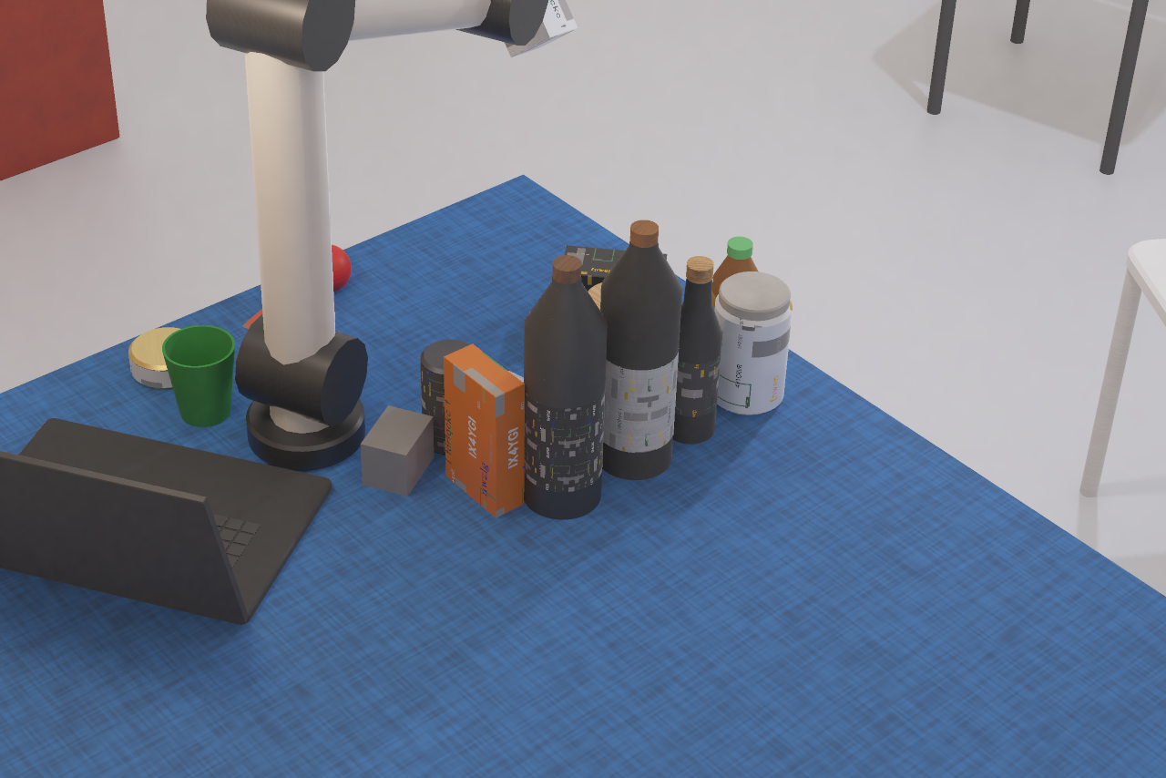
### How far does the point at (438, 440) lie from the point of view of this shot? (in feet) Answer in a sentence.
Its depth is about 8.0 feet.

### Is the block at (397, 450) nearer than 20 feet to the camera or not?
Yes

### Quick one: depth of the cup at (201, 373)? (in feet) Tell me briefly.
Roughly 7.9 feet from the viewpoint.

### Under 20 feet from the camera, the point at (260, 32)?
Yes

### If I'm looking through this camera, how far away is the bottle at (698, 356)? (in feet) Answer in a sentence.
I'd estimate 7.9 feet.

